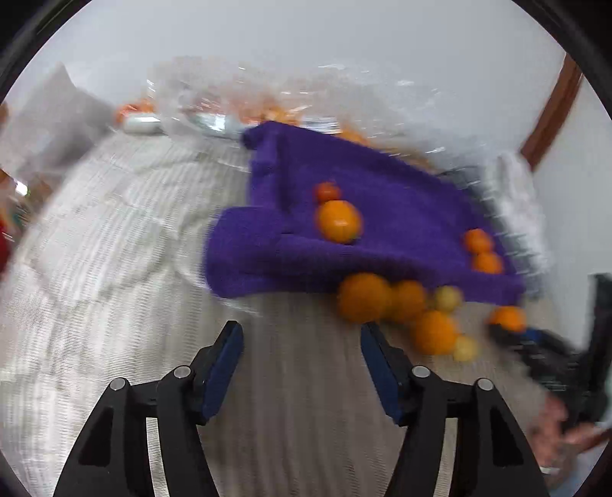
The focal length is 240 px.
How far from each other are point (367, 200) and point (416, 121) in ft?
0.825

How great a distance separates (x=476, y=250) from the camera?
9.58 inches

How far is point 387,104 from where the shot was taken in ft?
1.069

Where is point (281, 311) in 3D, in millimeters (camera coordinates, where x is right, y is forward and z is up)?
(-13, 141, -28)

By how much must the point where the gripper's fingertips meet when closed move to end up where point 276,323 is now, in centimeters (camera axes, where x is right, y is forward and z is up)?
(-1.6, 0.5, 0.0)

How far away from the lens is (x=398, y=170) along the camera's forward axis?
0.302m

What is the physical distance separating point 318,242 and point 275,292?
1.70 inches

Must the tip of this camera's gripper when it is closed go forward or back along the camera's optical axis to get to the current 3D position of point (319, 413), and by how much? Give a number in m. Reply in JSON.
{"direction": "back", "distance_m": 0.022}

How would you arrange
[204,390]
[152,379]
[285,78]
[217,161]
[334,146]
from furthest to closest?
[285,78] > [334,146] > [217,161] > [152,379] > [204,390]

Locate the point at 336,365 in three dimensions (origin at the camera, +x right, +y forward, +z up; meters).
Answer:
(0.019, 0.129, -0.059)

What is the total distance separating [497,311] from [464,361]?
0.313 feet

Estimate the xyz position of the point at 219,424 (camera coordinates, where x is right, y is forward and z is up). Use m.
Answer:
(-0.041, 0.091, -0.078)

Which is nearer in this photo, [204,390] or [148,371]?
[204,390]

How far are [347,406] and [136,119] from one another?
0.382m

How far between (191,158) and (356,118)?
265mm

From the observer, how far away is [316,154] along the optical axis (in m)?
0.262

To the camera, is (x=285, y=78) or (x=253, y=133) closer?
(x=253, y=133)

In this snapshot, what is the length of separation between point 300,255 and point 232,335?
0.178 feet

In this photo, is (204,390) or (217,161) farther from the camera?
(217,161)

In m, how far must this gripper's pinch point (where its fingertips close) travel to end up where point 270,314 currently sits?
0.022

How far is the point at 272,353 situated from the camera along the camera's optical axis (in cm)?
12.3

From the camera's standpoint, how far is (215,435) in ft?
0.283

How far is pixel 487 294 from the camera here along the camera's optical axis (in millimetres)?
201

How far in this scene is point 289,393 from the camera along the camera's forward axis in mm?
112

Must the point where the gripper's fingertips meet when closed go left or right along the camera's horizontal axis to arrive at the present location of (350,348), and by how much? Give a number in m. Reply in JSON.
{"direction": "right", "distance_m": 0.029}

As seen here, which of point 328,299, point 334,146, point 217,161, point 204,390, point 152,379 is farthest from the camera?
point 334,146

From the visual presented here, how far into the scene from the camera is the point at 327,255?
0.432ft
